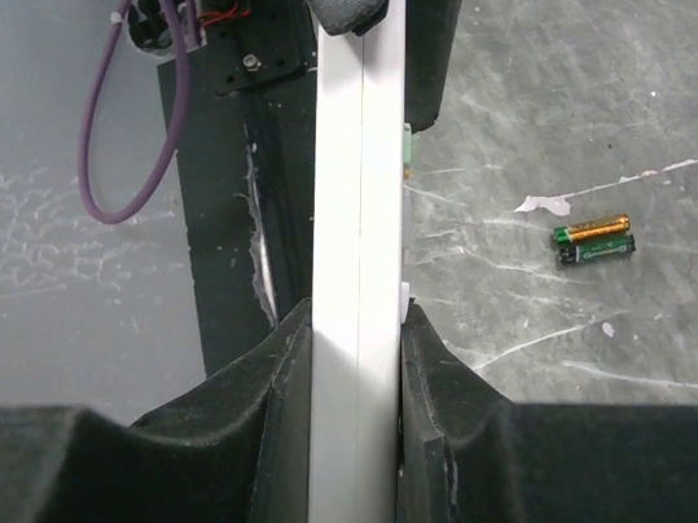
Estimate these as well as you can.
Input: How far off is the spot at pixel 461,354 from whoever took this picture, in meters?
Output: 0.339 meters
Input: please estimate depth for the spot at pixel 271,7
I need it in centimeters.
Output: 41.9 centimeters
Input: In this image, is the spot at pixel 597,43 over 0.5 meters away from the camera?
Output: No
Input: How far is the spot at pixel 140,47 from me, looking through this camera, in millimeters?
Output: 449 millimeters
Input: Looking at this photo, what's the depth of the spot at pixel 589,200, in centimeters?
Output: 33.5 centimeters
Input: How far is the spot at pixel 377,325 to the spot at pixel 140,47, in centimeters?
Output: 41.6 centimeters
